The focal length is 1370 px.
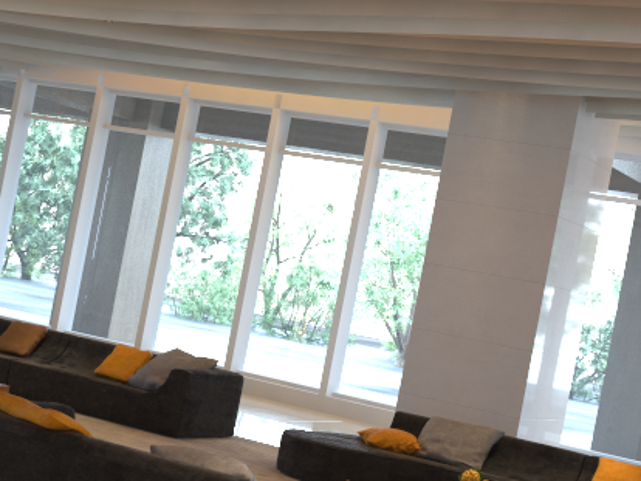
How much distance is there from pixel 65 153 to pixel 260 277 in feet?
11.8

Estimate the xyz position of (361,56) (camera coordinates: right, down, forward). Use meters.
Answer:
(0.38, -1.66, 12.45)

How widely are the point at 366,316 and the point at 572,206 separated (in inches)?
164

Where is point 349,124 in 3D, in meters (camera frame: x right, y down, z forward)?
(0.35, -1.40, 16.66)

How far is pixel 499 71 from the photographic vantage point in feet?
38.6

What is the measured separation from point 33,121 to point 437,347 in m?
8.41

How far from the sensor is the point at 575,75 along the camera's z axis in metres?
11.3

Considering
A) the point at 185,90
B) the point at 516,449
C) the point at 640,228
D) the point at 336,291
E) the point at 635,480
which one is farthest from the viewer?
the point at 185,90

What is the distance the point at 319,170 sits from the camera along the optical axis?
1678cm

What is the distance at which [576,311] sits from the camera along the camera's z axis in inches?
522

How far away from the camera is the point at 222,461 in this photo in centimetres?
646

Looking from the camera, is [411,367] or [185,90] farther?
[185,90]

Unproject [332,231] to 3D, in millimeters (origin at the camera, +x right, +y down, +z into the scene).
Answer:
(146, -110, 16593)

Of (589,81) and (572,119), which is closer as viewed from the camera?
(589,81)

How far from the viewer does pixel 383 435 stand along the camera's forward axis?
34.9ft

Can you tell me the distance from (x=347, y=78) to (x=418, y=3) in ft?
11.4

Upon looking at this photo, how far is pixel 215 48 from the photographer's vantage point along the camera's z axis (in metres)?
13.3

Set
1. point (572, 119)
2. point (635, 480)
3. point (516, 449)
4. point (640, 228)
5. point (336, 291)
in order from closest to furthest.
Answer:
point (635, 480), point (516, 449), point (572, 119), point (640, 228), point (336, 291)

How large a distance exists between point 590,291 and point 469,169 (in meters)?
2.85

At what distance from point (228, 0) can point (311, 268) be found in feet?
18.4

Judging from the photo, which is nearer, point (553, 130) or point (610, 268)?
point (553, 130)

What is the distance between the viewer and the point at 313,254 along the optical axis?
1669cm

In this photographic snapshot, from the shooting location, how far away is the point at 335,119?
54.7 feet
